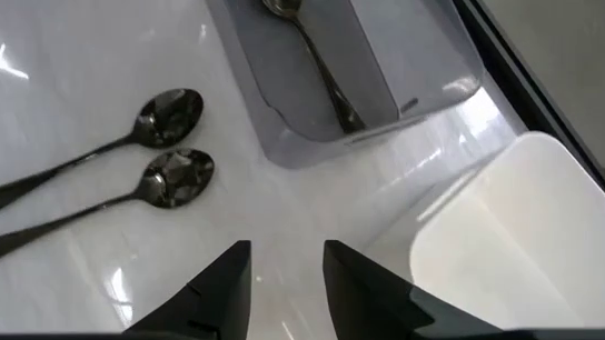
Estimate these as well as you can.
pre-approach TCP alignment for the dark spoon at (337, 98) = right by 0.050 m / up by 0.029 m
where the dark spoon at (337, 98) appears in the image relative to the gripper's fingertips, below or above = above
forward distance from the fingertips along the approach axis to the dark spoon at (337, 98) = 0.206 m
